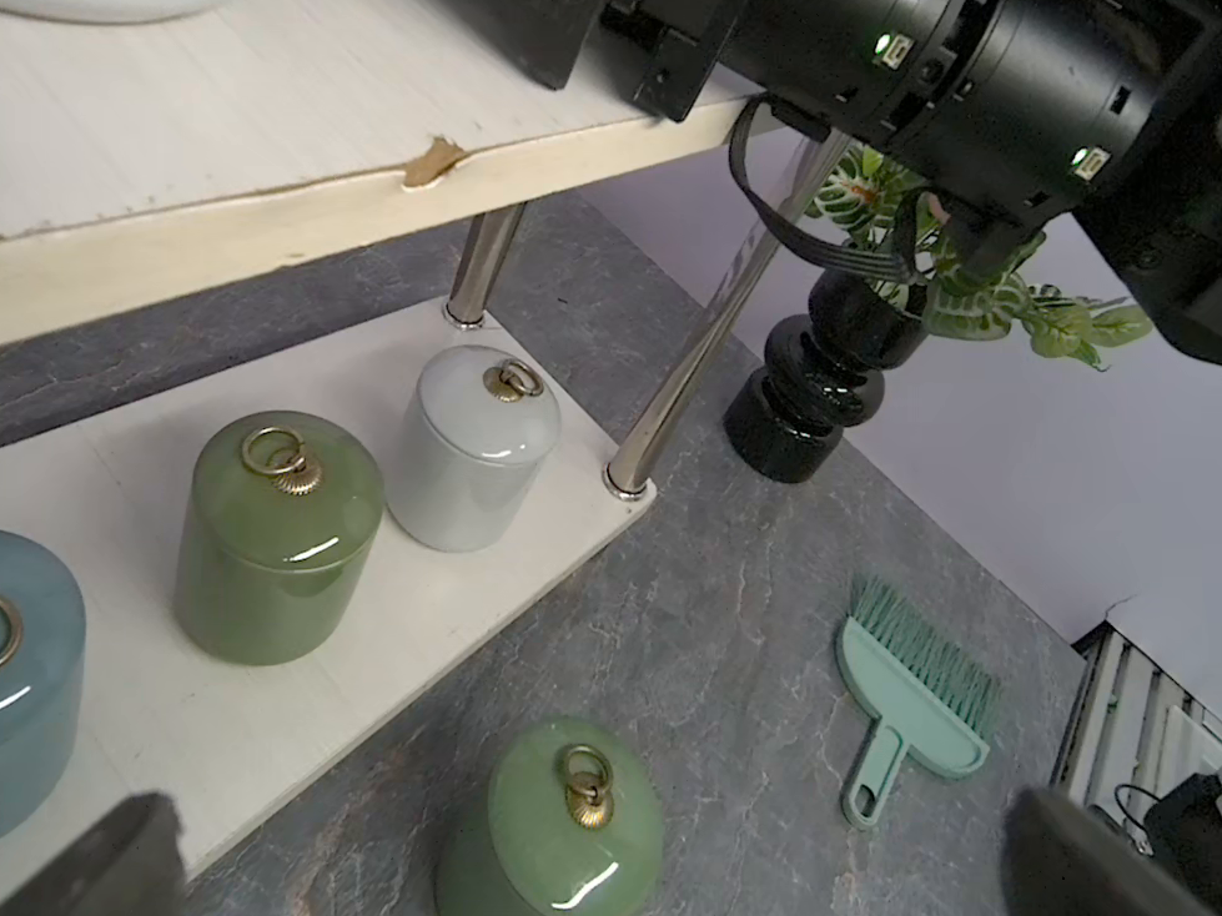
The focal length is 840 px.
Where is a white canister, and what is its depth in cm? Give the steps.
Location: (483, 422)
Opposite edges: (422, 541), (514, 357)
Span in pixels = √((514 − 422)² + (541 − 357)²) = 206 px
Real span ≈ 9.9 cm
Depth = focal length × real span / span in pixels = 840 × 9.9 / 206 = 40.4 cm
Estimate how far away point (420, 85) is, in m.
0.163
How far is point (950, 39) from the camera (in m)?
0.192
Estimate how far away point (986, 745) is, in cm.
58.6
